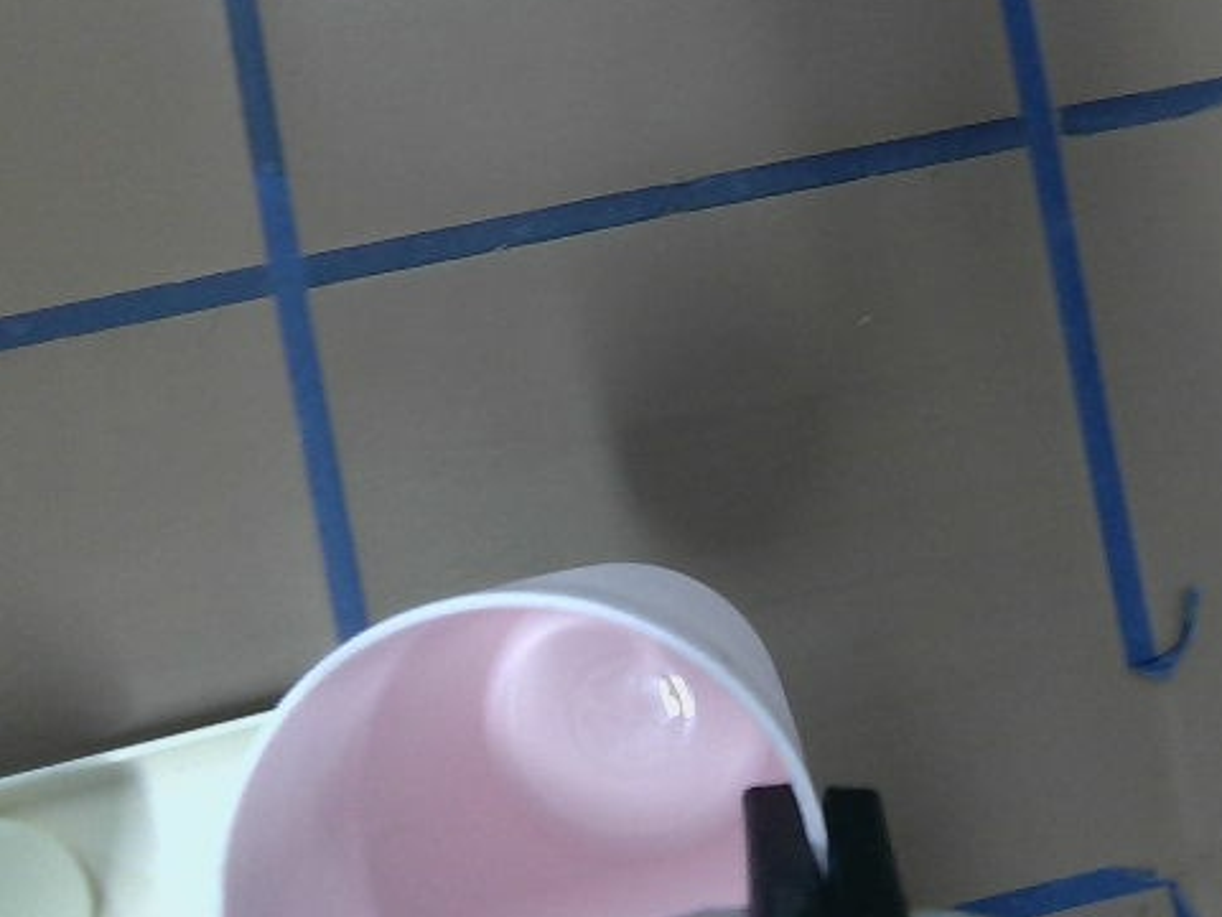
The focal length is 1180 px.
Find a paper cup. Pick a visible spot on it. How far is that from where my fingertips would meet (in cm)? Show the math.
Where the fingertips would meet: at (828, 859), depth: about 16.0 cm
Paper cup: at (507, 780), depth: about 21.8 cm
Ahead = object depth - fingertip depth = 21.8 - 16.0 = 5.8 cm
Right of the fingertips: about -5.5 cm
Down from the fingertips: about 0.6 cm
Total distance = sqrt(ahead^2 + right^2 + down^2) = sqrt(5.8^2 + (-5.5)^2 + 0.6^2) = 8.0 cm
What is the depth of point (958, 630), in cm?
37.4
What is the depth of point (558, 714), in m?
0.22
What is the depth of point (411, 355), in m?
0.37
